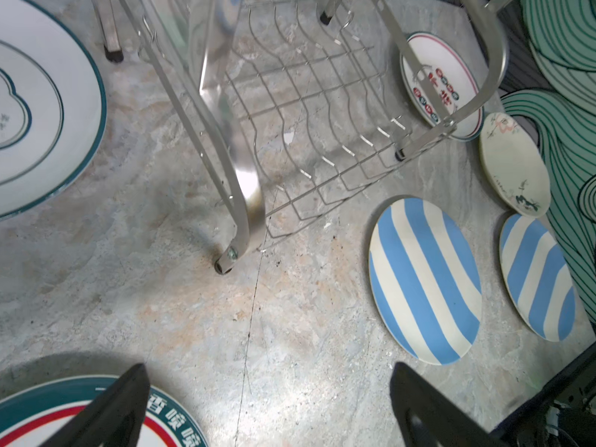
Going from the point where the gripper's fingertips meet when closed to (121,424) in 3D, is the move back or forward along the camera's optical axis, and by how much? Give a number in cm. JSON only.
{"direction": "back", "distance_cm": 2.3}

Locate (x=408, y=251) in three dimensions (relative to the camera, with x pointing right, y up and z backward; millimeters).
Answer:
(147, -37, -359)

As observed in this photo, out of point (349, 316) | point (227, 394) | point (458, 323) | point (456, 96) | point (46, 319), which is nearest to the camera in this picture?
point (46, 319)

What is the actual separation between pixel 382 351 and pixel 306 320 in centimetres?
10.6

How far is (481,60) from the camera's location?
2.003 ft

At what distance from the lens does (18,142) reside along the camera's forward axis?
18.0 centimetres

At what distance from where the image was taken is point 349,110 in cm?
37.7

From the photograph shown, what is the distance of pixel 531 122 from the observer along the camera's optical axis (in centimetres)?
62.9

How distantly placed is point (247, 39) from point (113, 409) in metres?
0.37

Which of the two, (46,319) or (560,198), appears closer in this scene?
(46,319)

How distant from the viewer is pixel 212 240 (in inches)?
9.42

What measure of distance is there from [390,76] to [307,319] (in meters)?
0.39

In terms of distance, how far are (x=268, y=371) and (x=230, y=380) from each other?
0.04m

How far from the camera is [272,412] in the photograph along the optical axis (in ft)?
0.75

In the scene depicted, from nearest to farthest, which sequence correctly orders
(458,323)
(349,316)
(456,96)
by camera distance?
(349,316) < (458,323) < (456,96)

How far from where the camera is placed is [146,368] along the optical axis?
0.19 m

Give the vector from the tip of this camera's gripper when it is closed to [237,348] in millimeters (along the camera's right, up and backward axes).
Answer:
(-45, -56, -134)

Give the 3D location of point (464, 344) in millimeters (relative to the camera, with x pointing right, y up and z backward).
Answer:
(218, -151, -356)

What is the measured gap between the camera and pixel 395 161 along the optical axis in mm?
397

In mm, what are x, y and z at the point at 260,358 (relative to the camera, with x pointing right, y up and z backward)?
(-36, -121, -234)

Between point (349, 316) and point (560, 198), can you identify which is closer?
point (349, 316)

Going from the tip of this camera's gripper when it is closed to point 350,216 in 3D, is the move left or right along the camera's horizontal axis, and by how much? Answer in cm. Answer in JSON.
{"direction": "right", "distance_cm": 7.6}

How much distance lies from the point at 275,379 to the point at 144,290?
14.3cm

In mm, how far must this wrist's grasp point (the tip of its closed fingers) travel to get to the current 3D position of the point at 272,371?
165

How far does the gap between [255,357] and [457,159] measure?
0.45 metres

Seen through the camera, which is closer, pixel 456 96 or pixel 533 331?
pixel 533 331

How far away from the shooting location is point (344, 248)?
312 mm
